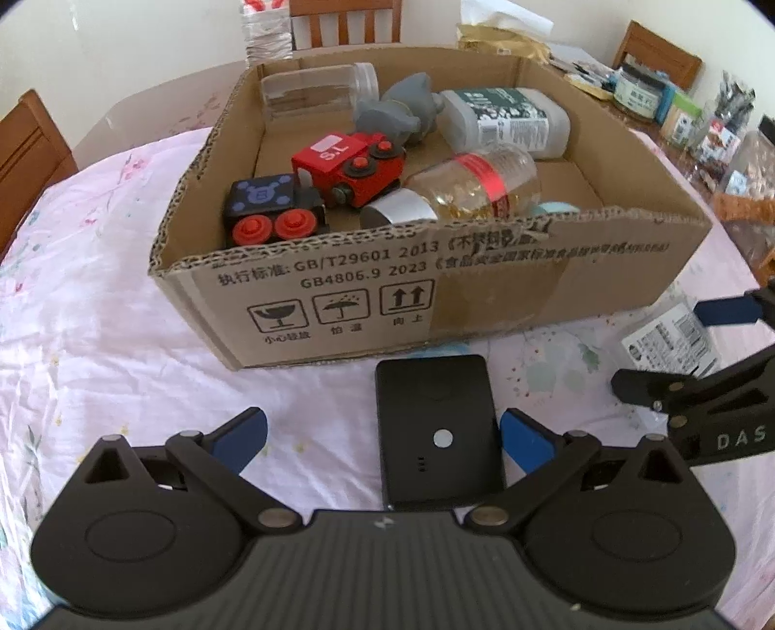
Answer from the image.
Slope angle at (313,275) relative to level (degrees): 90°
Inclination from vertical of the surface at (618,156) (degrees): 0°
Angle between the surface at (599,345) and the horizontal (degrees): 0°
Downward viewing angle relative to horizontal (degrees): 58°
